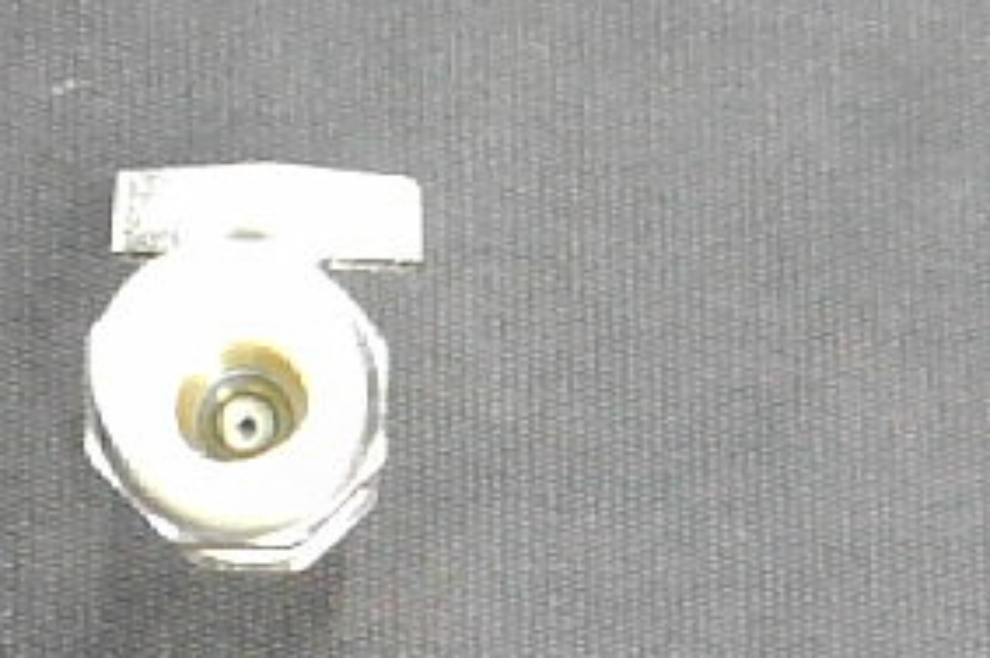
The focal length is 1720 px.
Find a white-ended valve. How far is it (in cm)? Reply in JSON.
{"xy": [239, 372], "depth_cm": 22.4}
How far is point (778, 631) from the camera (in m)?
0.307
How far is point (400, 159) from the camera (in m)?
0.312
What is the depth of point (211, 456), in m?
0.221
